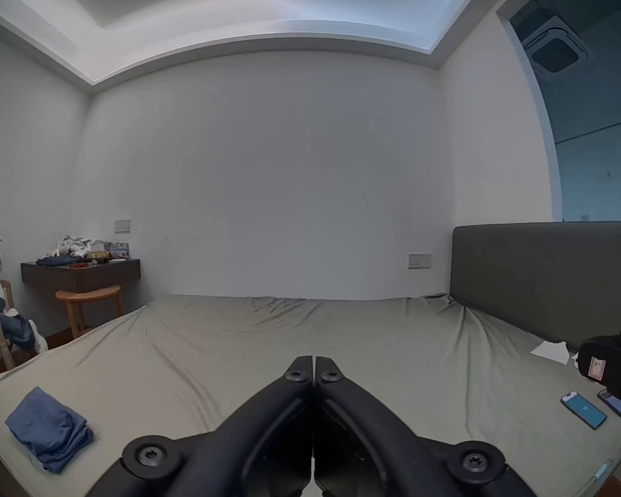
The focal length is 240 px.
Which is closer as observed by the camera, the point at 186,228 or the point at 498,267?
the point at 498,267

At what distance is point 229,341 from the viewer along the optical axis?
85.4cm

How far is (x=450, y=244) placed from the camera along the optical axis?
1.521 meters

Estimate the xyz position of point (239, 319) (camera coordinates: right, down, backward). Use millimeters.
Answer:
(-356, 350, -1115)

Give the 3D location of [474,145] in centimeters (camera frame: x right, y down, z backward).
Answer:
(106.3, -68.2, -121.5)

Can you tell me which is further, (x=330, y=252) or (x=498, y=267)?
(x=330, y=252)

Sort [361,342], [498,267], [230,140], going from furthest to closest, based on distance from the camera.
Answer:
[230,140] → [498,267] → [361,342]

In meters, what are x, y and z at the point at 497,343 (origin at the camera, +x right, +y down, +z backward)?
(0.752, 0.384, -0.713)

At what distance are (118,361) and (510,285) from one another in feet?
5.551

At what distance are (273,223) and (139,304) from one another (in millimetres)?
1231

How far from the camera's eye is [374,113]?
1475 millimetres

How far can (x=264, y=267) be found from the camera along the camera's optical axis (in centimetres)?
150.4

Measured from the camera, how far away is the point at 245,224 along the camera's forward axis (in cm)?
148.9

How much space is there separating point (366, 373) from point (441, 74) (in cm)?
219.0

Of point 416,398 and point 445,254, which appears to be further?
point 445,254

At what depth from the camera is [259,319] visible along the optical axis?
3.703ft

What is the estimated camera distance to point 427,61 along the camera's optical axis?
4.561 feet

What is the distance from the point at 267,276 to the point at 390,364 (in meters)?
0.998

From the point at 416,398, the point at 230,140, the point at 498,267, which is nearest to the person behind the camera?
the point at 416,398

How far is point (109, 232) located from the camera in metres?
1.459

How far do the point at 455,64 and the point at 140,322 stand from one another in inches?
102.70

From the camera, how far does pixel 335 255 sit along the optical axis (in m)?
1.511

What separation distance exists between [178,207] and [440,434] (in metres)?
1.767
